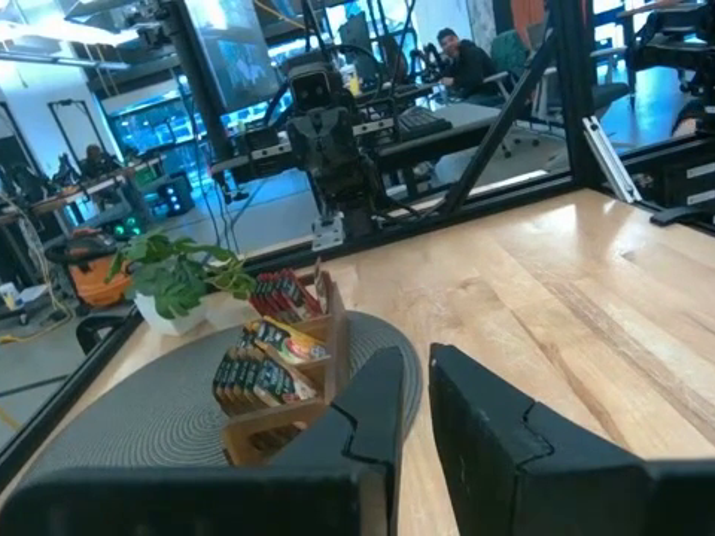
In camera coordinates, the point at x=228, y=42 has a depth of 1.3m.
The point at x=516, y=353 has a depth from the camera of 0.4m.
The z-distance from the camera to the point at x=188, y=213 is 4.7m.
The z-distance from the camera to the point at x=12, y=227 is 3.9m.
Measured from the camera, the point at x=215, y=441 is 0.4m away.
